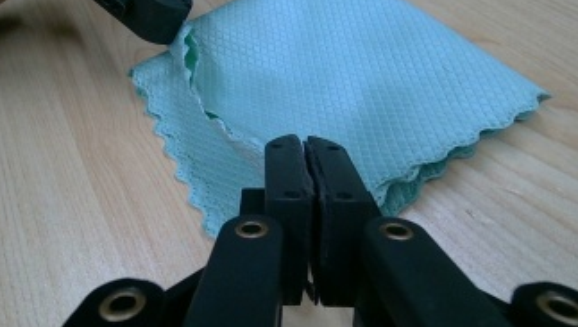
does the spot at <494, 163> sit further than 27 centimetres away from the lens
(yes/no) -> no
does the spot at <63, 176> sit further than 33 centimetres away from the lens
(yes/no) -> no
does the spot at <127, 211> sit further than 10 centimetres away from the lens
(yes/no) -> yes
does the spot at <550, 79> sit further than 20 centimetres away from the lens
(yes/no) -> no
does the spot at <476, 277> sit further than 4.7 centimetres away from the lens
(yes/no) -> yes
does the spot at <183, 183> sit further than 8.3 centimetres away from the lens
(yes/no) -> yes
